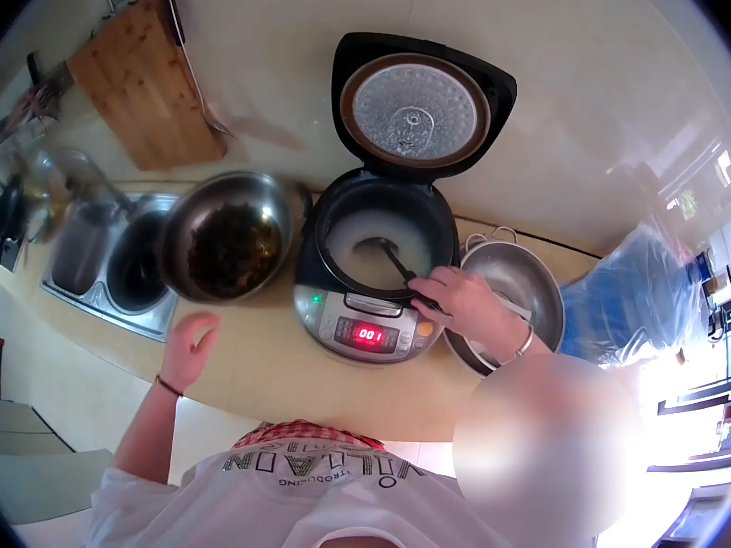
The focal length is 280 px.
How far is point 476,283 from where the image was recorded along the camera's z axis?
0.316 m

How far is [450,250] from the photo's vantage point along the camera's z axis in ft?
1.523

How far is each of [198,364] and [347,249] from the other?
342mm

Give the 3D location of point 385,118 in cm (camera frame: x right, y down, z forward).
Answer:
(3.3, -25.2, 40.7)

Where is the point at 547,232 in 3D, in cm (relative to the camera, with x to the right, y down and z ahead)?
(54.5, -12.5, 71.1)

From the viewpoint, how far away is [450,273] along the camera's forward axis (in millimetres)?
336

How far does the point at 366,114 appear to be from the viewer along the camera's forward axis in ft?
1.331

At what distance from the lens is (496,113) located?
1.111 ft

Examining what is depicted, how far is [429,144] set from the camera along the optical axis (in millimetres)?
439

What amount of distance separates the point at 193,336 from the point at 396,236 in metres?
0.404

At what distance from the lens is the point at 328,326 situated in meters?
0.380

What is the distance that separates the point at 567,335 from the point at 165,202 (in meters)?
1.071

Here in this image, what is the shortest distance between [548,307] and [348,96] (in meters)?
0.627

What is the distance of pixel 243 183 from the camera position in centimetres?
75.3

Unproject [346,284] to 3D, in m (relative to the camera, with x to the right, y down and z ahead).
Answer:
(-0.028, 0.015, 0.417)

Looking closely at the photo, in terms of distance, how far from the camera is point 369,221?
535mm
